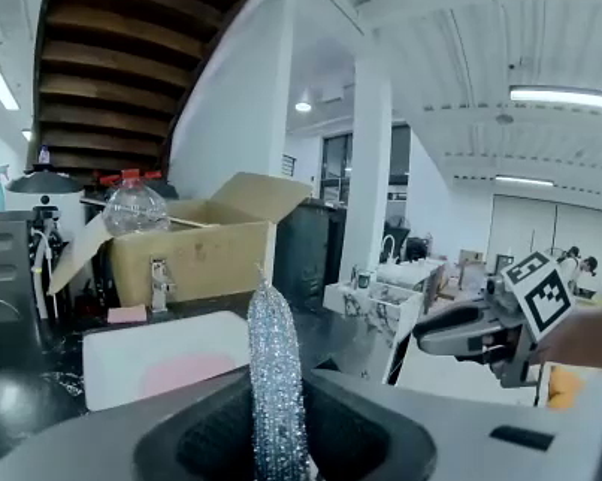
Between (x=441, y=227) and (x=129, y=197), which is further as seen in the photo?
(x=441, y=227)

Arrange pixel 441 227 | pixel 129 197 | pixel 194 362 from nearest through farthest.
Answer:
pixel 194 362, pixel 129 197, pixel 441 227

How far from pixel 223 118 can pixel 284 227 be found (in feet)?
3.109

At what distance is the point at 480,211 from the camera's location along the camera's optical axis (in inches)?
182.62

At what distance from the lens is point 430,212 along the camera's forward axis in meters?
5.232

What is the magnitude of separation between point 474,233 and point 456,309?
232.12 inches

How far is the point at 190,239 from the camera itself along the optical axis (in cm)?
66.6

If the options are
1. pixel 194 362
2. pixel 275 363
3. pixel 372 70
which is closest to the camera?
pixel 275 363

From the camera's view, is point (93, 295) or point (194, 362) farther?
point (93, 295)

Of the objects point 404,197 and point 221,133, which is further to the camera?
point 404,197

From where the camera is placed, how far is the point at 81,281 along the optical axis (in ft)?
2.668

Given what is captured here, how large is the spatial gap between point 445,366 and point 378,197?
68.50 inches

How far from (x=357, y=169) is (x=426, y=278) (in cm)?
136.1

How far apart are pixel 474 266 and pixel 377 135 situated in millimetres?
4593

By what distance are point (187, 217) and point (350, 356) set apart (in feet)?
3.476

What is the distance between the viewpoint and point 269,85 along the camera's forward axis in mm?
1169

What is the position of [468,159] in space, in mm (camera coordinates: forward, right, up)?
(3890, 3321, 1628)

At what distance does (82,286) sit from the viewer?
813mm

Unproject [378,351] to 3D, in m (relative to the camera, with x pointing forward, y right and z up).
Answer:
(1.098, 0.424, -0.584)

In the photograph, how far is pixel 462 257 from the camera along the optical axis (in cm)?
486.7

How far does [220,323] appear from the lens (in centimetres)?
58.8

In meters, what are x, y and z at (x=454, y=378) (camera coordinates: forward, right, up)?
(1.649, 1.431, -1.215)

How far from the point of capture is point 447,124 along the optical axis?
9.537ft
